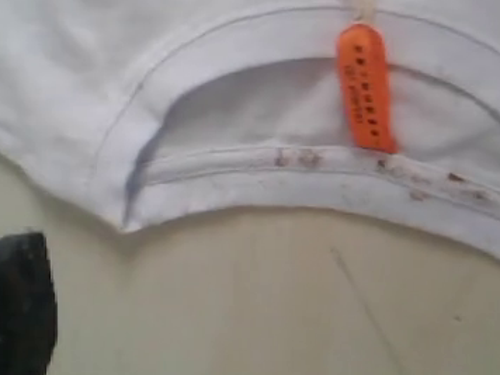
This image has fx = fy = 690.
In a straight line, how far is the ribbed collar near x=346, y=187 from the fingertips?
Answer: approximately 146 millimetres
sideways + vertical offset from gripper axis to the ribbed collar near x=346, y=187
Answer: 10 millimetres right, then 55 millimetres down
